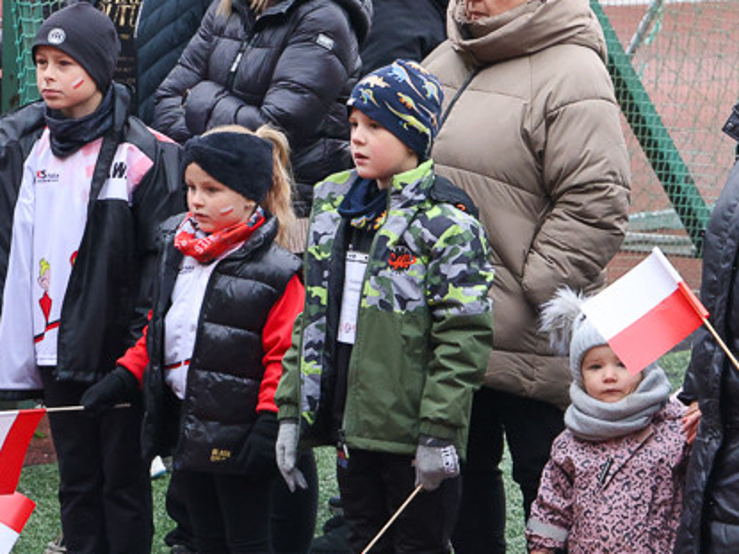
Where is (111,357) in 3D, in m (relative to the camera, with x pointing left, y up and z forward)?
(0.71, -0.22, 5.38)

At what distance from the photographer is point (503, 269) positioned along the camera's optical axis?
16.9 ft

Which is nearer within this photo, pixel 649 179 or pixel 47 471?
pixel 47 471

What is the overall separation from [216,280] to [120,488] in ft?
2.48

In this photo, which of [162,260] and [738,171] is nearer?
[738,171]

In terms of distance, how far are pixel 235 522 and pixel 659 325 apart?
136cm

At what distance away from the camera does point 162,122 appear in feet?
19.3

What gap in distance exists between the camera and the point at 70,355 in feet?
17.5

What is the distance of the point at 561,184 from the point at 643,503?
3.23ft

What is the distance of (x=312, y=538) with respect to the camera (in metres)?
6.08

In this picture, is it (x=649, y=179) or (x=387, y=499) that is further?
(x=649, y=179)

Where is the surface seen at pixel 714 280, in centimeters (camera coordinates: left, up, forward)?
(-78, -1, 436)

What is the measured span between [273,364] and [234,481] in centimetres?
34

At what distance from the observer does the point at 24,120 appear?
18.2 feet

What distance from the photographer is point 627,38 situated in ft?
36.6

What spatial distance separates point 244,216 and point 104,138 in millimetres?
646

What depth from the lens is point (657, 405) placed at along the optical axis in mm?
4598

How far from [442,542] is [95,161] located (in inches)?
58.7

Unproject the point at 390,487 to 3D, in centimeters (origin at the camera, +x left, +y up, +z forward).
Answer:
(-5, -51, 474)

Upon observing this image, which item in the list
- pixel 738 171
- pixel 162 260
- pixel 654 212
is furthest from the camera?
pixel 654 212

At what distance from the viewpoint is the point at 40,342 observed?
5.44m

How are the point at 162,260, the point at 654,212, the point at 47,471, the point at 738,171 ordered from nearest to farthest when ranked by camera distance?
the point at 738,171
the point at 162,260
the point at 47,471
the point at 654,212

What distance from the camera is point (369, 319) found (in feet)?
15.1
